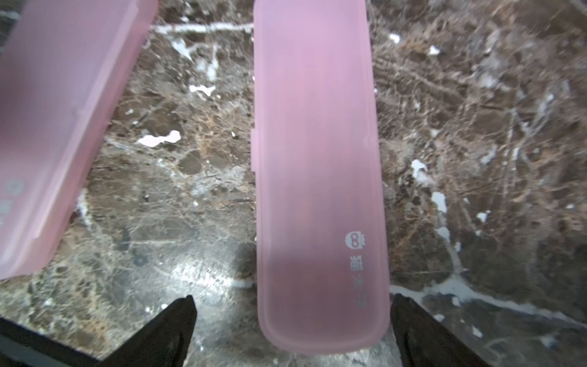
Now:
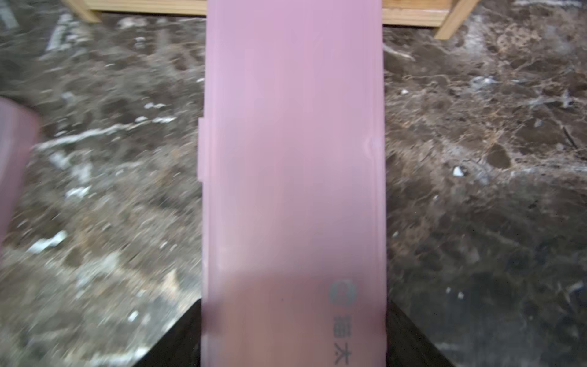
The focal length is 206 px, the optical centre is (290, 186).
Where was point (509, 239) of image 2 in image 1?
out of view
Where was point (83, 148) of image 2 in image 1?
[208, 42]
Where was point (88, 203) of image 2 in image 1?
[211, 106]
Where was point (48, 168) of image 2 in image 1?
[162, 56]
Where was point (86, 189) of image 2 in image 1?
[209, 89]
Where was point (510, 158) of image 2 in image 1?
out of view
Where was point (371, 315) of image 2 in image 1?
moved
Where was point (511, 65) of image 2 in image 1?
out of view
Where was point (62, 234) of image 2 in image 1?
[175, 134]
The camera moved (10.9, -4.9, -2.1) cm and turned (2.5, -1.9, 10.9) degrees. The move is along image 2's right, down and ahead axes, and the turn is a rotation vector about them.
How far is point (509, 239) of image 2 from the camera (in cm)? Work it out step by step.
Match in image 1: out of view, so can't triangulate
Depth ≈ 13.8 cm
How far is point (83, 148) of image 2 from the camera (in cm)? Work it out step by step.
Match in image 1: (208, 42)
Lens distortion: small, but non-square pixels can throw off triangulation
Depth ≈ 18.0 cm
